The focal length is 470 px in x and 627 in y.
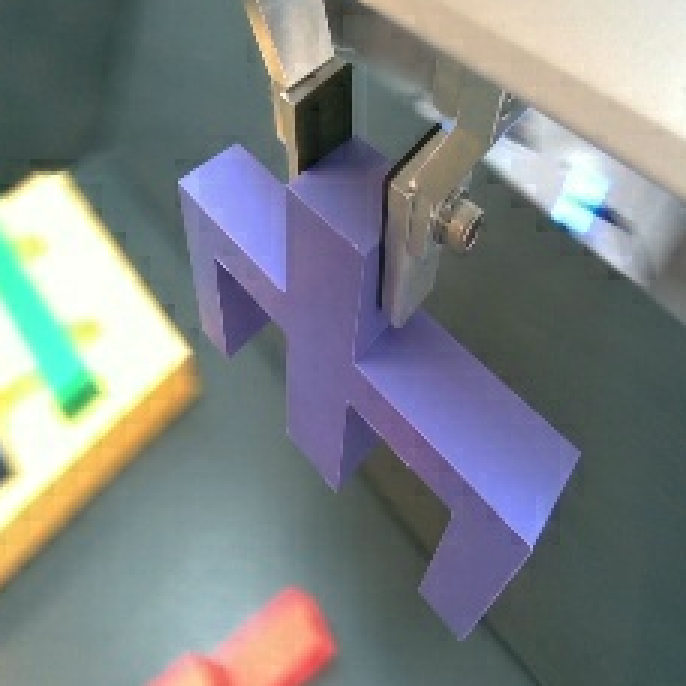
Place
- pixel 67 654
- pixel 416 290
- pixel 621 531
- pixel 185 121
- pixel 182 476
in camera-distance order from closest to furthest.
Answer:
1. pixel 416 290
2. pixel 621 531
3. pixel 67 654
4. pixel 182 476
5. pixel 185 121

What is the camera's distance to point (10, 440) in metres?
0.347

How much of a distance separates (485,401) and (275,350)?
0.324m

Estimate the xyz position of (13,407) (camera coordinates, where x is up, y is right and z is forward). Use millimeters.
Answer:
(-38, -259, 360)

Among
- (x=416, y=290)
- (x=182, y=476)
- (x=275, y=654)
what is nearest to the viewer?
(x=416, y=290)

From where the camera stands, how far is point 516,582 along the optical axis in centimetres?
34.6

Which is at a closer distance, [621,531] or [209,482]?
[621,531]

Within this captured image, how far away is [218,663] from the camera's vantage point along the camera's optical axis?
27.8 cm

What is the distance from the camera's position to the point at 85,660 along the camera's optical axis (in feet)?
1.100

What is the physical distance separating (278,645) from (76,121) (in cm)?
49.2

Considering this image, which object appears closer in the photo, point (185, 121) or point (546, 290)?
point (546, 290)

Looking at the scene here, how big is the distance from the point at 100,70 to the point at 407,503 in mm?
492

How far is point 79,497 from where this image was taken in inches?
14.79

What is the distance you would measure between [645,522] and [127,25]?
2.000ft

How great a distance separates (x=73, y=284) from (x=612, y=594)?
0.462 meters

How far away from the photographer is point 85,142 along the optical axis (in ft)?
1.794

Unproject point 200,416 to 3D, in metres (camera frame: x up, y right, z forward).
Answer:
(-0.050, -0.130, 0.424)

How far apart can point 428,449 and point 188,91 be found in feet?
1.480

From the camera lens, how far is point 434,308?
364 millimetres

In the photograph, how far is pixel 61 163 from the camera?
0.537 metres

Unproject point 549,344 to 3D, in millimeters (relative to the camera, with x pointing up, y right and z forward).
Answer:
(-1, 141, 324)

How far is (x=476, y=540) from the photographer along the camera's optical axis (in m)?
0.142

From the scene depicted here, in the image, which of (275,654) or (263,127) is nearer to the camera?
(275,654)
